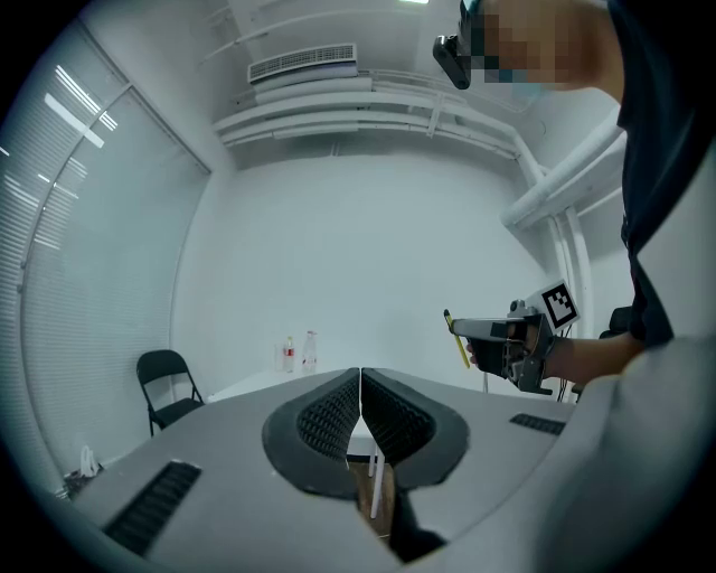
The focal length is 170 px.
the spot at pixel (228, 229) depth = 134 centimetres.
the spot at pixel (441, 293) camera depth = 118 centimetres.
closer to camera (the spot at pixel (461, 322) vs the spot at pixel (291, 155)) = The spot at pixel (461, 322).
